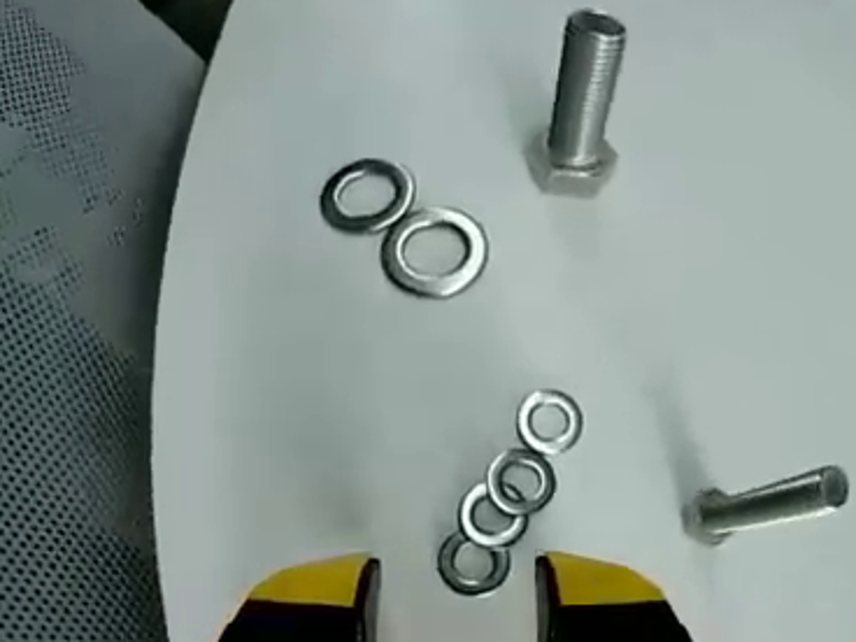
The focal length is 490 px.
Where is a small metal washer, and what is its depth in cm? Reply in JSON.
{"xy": [540, 401], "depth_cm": 14.5}
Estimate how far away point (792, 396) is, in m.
0.138
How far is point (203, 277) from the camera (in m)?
0.173
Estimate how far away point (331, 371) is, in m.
0.154
